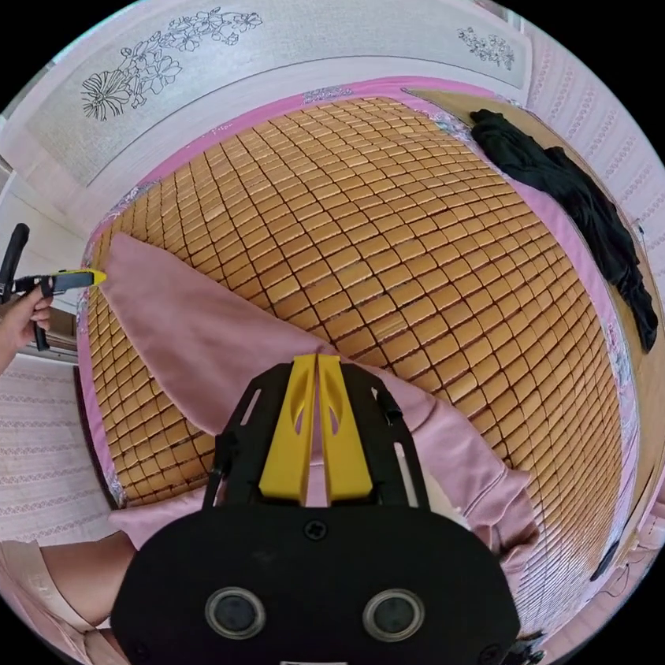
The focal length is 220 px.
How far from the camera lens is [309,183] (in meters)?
0.295

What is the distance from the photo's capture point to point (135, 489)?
0.584 feet

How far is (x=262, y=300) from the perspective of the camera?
246 mm

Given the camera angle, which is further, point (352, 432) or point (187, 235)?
point (187, 235)

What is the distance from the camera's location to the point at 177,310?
0.767 ft

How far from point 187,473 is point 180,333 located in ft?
0.559

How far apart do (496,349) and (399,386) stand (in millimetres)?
131

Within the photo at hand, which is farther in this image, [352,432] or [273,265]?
[273,265]

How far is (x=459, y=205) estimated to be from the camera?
27.5cm

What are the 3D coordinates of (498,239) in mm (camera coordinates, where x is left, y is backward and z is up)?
(-239, -255, 139)

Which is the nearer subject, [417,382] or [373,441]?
[373,441]

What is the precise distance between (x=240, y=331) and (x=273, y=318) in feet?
0.125

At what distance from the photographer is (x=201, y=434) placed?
201 millimetres

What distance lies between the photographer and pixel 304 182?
11.66 inches

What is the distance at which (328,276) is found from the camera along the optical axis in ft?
0.819

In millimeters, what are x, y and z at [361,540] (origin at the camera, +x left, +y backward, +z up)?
(-8, -36, -47)

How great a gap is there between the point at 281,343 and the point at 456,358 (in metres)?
0.186

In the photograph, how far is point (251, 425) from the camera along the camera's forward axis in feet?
0.239

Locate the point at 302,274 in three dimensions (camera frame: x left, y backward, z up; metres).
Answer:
(0.035, -0.252, 0.068)

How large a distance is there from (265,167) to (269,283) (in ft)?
0.798

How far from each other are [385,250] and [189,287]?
249 mm
